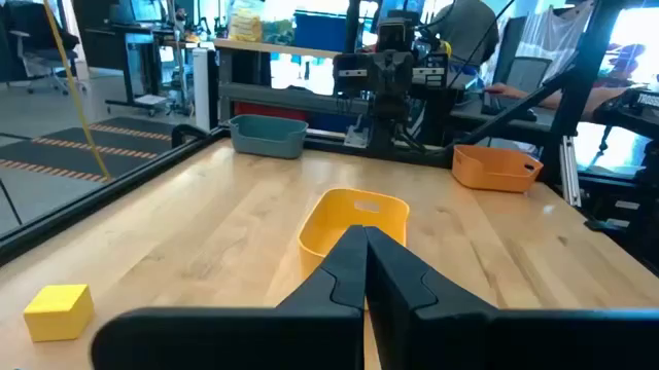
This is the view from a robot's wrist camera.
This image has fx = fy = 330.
The yellow cube at pixel (x=58, y=312) lies to the gripper's left.
The remaining forward travel before the fingers are even with the yellow cube at pixel (x=58, y=312) is 4 in.
The fingertips would come level with the yellow bin at pixel (x=348, y=207) after a forward move of 12 in.
Judging by the wrist camera, the tool tip reaches alignment with the yellow cube at pixel (x=58, y=312) by moving down.
